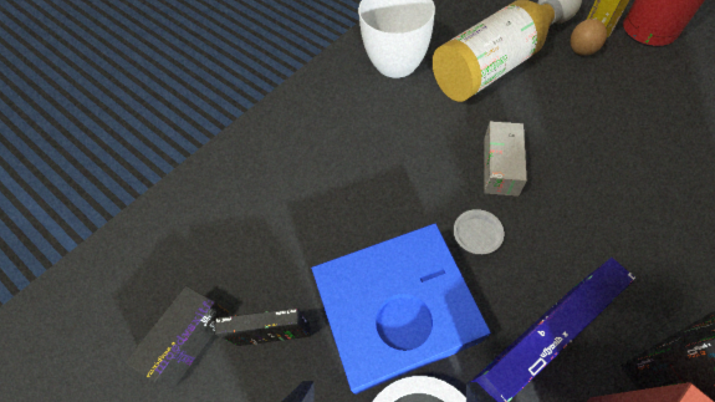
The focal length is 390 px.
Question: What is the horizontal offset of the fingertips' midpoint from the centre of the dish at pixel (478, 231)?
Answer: approx. 198 mm

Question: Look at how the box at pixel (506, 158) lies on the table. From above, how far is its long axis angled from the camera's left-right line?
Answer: approx. 82°

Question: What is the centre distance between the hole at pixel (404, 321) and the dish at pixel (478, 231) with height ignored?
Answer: approx. 130 mm

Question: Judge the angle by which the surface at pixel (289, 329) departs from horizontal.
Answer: approx. 88°

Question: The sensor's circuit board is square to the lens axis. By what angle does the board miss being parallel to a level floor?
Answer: approx. 32°

